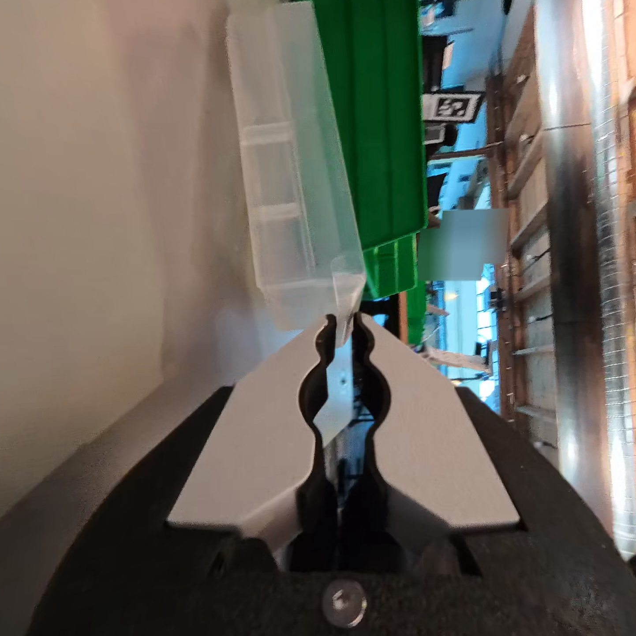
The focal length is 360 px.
Q: The green bin at pixel column 365, row 93 farther than pixel column 2, row 630 by? Give it in meters.
A: 0.223 m
Q: Of pixel column 151, row 437 and pixel column 267, row 419, which has the smaller depth?
A: Pixel column 267, row 419
Q: Pixel column 624, row 381: how much farther than pixel column 487, row 486? Give it in meters.
A: 2.890 m
Q: Say the depth of pixel column 50, row 93. Give it in meters.
A: 0.100 m
